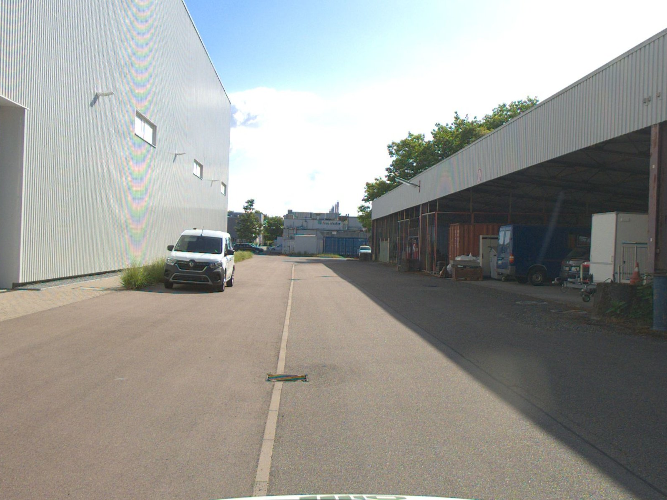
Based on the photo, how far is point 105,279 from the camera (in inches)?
880

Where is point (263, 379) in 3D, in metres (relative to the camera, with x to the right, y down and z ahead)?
(-0.83, 1.47, 7.96)

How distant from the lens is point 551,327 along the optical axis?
12761 mm

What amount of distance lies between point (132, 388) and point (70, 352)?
2.29 metres

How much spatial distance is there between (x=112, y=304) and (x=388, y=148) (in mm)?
65082

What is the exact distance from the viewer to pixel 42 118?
58.8 feet

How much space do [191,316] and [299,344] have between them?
3.89 m

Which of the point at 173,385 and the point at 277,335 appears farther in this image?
the point at 277,335

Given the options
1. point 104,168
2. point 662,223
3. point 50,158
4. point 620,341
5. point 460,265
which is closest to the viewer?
point 620,341

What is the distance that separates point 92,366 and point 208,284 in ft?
39.2

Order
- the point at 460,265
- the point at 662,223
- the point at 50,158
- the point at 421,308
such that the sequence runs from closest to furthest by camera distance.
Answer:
the point at 662,223, the point at 421,308, the point at 50,158, the point at 460,265

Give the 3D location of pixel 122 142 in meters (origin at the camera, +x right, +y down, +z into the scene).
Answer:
(-8.30, -4.05, 26.29)

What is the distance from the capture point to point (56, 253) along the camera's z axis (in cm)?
1938

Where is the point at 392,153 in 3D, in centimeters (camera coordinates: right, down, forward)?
(673, -1057, 7711)

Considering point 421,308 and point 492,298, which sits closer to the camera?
point 421,308

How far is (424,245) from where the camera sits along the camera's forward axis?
40.3 meters

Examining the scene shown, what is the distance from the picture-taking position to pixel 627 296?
13.6 metres

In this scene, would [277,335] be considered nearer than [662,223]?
Yes

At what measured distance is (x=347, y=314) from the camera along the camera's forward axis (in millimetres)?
15086

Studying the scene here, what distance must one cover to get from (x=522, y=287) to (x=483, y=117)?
5571 centimetres

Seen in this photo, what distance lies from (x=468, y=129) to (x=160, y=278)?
175 ft

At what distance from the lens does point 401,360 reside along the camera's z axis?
359 inches

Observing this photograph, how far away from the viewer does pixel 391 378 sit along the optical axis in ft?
26.2
